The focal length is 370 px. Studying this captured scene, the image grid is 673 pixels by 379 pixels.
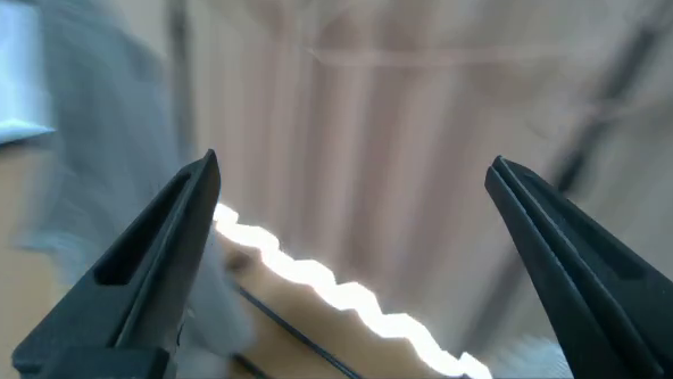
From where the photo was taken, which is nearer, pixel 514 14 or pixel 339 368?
pixel 514 14

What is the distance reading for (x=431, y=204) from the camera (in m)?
0.910

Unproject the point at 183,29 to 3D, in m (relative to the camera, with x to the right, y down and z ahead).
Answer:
(-0.421, -0.441, 0.994)

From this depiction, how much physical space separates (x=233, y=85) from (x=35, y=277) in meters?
0.800

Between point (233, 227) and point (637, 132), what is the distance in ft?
3.555

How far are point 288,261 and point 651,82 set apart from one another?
985 mm

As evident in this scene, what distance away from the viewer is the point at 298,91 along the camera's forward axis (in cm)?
93.3

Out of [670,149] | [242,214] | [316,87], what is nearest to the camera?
[670,149]

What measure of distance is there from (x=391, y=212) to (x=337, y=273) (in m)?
0.301

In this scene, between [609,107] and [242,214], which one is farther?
[242,214]

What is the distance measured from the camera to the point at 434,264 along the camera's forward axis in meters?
0.983

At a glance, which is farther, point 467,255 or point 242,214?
point 242,214

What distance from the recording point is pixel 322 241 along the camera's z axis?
3.720ft

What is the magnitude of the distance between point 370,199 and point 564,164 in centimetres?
44.7

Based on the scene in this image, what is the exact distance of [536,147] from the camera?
0.745m

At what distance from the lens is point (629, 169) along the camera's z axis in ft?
2.269

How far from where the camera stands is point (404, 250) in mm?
1016

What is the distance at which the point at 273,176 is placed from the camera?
109.9 cm

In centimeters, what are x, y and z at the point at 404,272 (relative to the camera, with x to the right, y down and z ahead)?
(18.9, 23.4, 104.8)

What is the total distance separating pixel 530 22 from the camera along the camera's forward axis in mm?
654

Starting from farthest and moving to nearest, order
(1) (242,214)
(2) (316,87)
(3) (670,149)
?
(1) (242,214), (2) (316,87), (3) (670,149)

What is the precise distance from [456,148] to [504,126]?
0.107m

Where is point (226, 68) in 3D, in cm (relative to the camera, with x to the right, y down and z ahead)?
(-30.3, -33.1, 100.2)
